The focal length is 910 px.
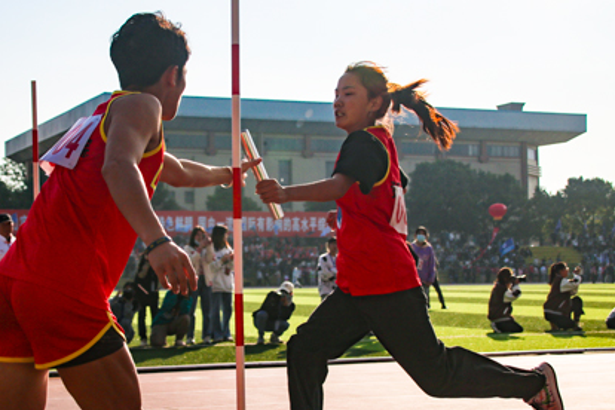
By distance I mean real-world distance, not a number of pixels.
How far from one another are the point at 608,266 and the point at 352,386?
53.1 metres

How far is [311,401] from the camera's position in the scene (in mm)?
4335

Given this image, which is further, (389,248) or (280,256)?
(280,256)

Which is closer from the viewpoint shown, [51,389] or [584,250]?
[51,389]

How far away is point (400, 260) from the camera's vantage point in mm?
4340

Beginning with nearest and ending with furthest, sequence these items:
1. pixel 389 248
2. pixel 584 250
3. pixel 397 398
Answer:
1. pixel 389 248
2. pixel 397 398
3. pixel 584 250

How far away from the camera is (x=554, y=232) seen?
3146 inches

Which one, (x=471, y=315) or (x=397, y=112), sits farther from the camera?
(x=471, y=315)

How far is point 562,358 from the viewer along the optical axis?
11801mm

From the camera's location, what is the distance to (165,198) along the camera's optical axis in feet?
246

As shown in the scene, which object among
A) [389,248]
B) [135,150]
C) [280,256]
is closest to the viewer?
[135,150]

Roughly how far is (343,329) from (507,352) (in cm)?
844

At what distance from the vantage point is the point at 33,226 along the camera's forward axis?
2812 millimetres

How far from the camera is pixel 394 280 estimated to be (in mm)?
4284

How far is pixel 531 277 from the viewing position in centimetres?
5868

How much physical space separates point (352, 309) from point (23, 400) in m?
1.97

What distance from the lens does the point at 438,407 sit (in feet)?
23.9

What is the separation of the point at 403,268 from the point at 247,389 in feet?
15.5

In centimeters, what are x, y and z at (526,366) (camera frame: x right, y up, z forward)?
(255, -188, 1081)

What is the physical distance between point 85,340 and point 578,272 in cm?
1663

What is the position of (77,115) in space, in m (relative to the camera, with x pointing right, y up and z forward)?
(-19.48, 7.63, 76.31)

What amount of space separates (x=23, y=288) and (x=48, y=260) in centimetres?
12

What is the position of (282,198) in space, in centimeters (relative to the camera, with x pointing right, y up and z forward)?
(-11, 3, 403)
